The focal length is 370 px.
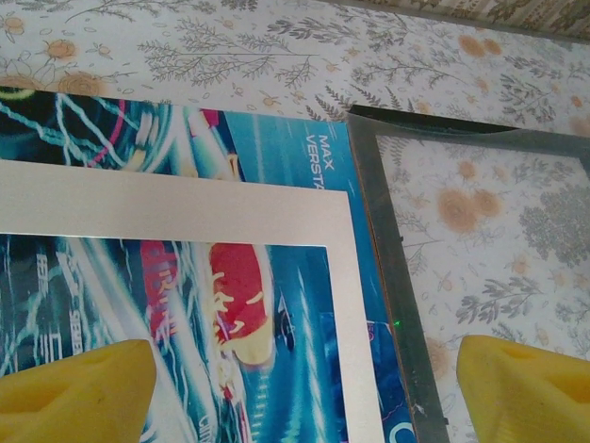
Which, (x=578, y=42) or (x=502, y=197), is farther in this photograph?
(x=578, y=42)

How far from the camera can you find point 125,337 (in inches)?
8.44

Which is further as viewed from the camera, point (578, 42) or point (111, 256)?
point (578, 42)

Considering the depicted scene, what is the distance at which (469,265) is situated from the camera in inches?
12.60

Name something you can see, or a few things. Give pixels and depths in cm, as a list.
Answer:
- blue poster [278, 145]: 30.6 cm

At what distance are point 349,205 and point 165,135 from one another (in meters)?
0.15

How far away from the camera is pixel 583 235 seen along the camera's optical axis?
1.267 ft

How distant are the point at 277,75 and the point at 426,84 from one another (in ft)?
0.59

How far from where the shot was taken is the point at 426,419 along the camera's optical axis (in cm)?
24.8

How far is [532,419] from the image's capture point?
0.213 ft

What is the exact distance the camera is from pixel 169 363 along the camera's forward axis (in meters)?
0.22

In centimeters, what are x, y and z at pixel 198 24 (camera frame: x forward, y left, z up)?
(33.8, 9.0, 18.3)

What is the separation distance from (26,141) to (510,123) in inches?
18.79

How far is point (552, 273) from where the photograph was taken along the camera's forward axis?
0.35 m

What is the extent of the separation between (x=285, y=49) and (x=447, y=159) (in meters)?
0.20

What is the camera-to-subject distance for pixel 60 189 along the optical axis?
238 millimetres

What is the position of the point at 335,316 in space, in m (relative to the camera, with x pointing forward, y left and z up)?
(0.259, -0.028, -0.067)

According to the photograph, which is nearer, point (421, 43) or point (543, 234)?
point (543, 234)
